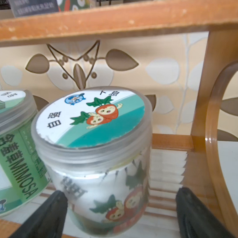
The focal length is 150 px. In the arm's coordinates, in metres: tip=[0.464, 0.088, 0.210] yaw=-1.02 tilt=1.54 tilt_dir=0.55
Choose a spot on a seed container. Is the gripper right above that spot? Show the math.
Seed container: pixel (93, 127)
Where the gripper would land: (119, 198)
Error right in the picture ≈ -0.012 m
Error up in the picture ≈ 0.017 m
Picture right, in the arm's axes = (cos(yaw), sin(yaw)) = (cos(-1.02), sin(-1.02)) = (0.523, -0.852)
Picture up, in the arm's axes = (-sin(yaw), cos(yaw)) = (0.852, 0.523)
Move = error right × picture right + error up × picture up = -0.012 × (0.523, -0.852) + 0.017 × (0.852, 0.523) = (0.008, 0.019) m
New position = tip + move = (0.464, 0.088) + (0.008, 0.019) = (0.472, 0.107) m
Distance to move = √(0.008² + 0.019²) = 0.021 m
Lined up (within 0.02 m)? 0.021 ≥ 0.02, so no
